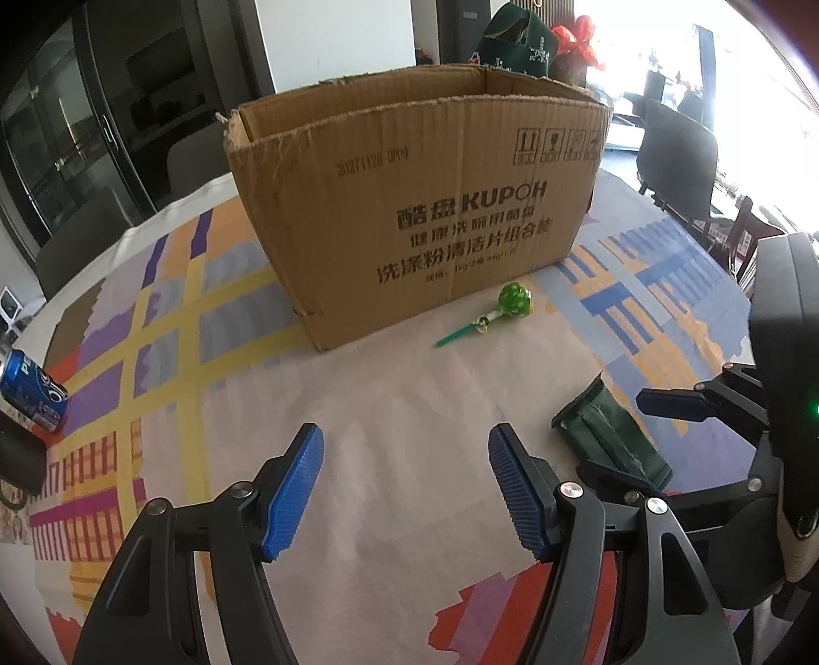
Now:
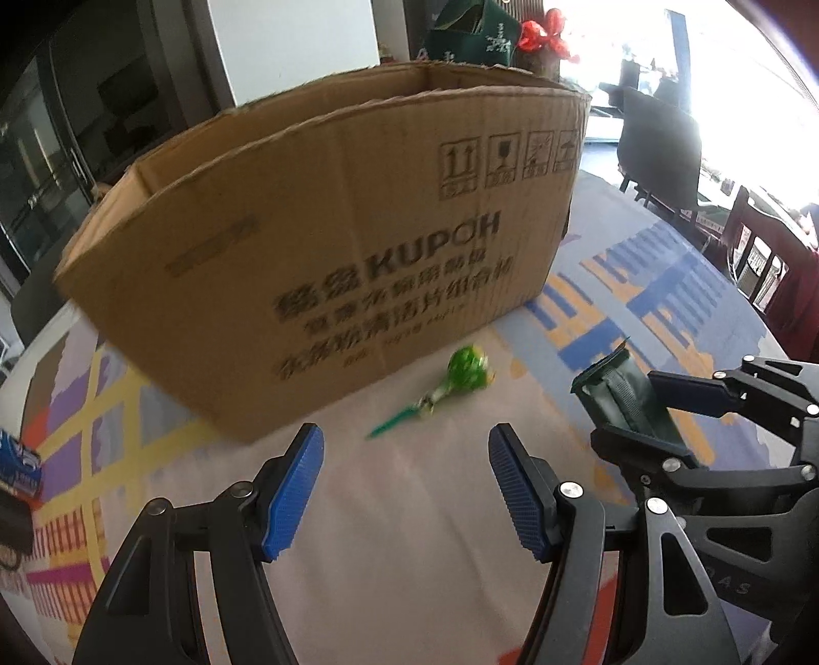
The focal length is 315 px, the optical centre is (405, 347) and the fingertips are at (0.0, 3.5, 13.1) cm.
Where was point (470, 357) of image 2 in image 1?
[518, 288]
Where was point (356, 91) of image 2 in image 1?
[429, 81]
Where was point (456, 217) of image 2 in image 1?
[520, 179]
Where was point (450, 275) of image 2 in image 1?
[509, 222]
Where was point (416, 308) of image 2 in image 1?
[483, 243]
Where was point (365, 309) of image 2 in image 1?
[452, 234]
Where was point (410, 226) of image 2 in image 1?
[492, 179]
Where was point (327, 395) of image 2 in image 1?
[404, 309]
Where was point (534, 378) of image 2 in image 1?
[563, 315]
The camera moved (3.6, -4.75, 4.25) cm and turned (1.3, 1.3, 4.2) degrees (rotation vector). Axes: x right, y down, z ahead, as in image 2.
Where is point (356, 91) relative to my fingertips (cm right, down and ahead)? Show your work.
Same point in image 1: (429, 81)
Lens distortion: too large to triangulate
Depth: about 16.7 cm
Right of the camera: about -3.5 cm
Down from the camera: about -18.3 cm
From the fingertips = (right, down, depth) - fingertips = (-3.5, -18.3, 16.7) - (0.0, 3.5, 13.1) = (-3.5, -21.8, 3.6) cm
Between the fingers? no
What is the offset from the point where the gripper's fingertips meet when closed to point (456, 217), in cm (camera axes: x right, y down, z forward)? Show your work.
Same point in image 1: (520, 179)
Lens distortion: too large to triangulate
Depth: about 11.8 cm
Right of the camera: about 2.1 cm
Down from the camera: about -5.2 cm
From the fingertips = (right, down, depth) - fingertips = (2.1, -5.2, 11.8) - (0.0, 3.5, 13.1) = (2.1, -8.7, -1.3) cm
Between the fingers? no
